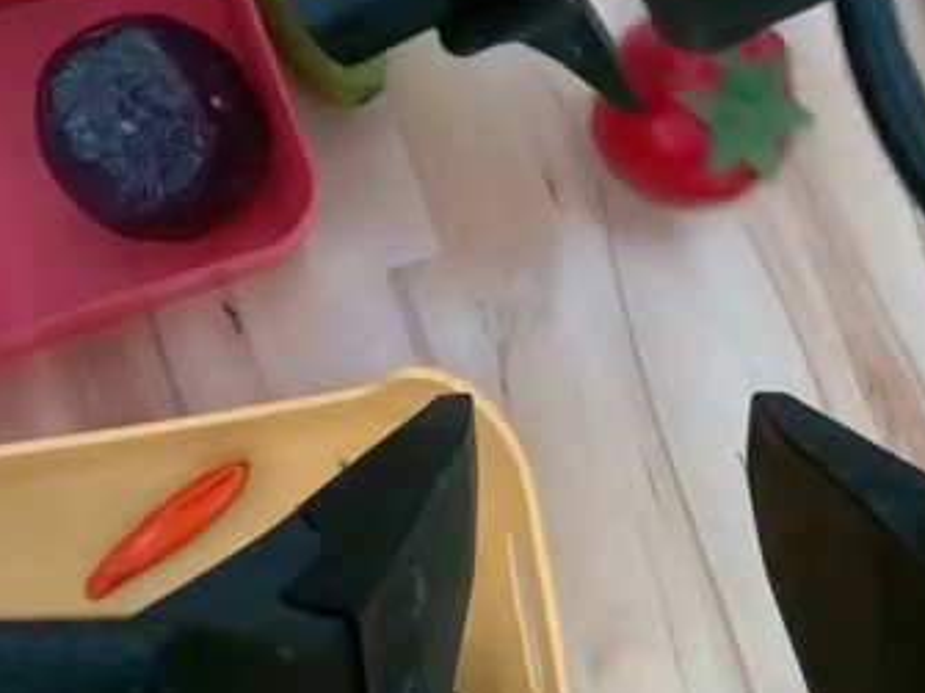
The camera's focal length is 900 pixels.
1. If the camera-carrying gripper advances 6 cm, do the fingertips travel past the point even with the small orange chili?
no
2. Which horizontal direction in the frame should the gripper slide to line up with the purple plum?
left
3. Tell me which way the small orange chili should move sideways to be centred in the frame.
right
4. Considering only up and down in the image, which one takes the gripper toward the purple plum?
up
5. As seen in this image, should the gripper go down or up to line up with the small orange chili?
down
